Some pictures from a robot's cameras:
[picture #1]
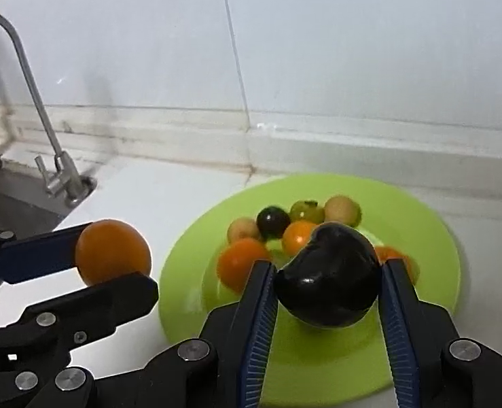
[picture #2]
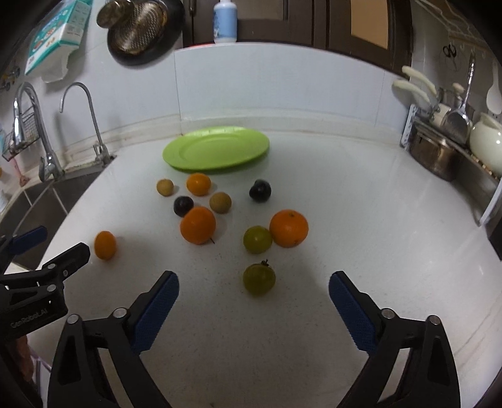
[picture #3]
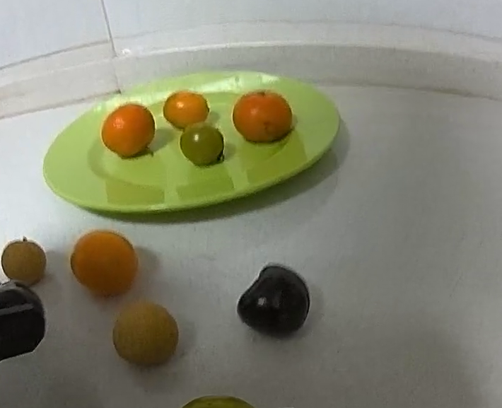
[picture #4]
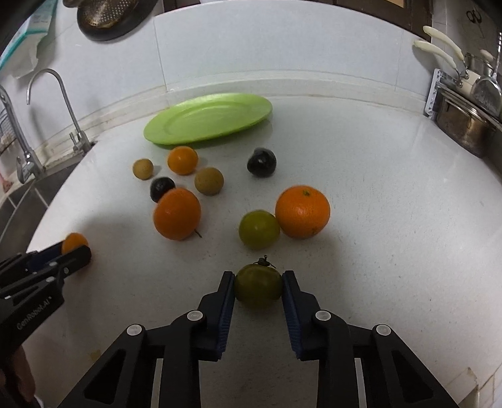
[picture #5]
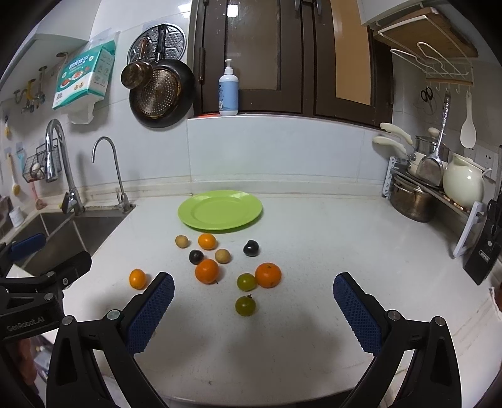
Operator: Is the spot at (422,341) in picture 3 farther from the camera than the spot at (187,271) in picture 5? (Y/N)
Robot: N
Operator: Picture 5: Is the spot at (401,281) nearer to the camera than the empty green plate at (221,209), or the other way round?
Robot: spot at (401,281)
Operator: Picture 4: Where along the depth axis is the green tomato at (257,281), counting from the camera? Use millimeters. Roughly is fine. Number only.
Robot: 99
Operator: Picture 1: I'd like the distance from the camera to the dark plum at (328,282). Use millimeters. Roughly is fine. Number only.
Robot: 110
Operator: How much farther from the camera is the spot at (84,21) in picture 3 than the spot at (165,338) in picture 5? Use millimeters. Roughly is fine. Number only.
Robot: 215
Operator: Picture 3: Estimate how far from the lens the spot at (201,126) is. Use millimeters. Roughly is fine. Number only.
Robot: 283
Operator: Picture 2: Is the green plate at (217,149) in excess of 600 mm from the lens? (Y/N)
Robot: N
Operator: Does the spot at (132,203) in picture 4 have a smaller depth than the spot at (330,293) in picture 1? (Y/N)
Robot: N
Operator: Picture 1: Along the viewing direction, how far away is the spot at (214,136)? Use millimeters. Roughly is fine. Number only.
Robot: 437
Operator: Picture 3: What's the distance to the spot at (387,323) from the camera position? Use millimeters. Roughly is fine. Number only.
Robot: 180
